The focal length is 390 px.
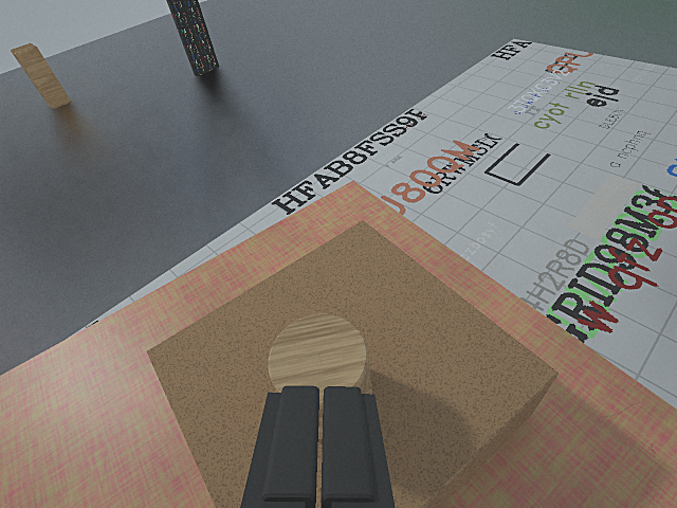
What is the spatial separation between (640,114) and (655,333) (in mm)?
277

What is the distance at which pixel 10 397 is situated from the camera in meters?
0.27

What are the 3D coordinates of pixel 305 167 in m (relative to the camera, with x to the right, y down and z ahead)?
(-0.164, -0.423, 1.933)

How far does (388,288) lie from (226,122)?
2365mm

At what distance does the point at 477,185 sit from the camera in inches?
14.18

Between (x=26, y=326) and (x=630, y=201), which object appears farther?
(x=26, y=326)

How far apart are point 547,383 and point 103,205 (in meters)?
2.14

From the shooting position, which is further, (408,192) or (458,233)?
(408,192)

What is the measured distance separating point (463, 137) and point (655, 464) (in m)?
0.32

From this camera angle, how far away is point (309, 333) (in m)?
0.17

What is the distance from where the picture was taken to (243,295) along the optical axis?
235 millimetres

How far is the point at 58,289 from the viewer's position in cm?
155.4

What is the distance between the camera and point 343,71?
8.677ft

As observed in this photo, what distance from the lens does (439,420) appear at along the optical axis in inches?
6.86

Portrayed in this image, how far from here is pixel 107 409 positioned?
0.827ft

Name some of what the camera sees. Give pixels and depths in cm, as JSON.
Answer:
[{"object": "cylinder", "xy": [319, 357], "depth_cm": 15.8}, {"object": "box", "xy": [415, 365], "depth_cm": 19.3}]

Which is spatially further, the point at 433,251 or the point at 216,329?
the point at 433,251

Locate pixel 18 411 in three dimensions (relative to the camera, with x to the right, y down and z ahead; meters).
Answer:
(-0.210, 0.103, 0.258)
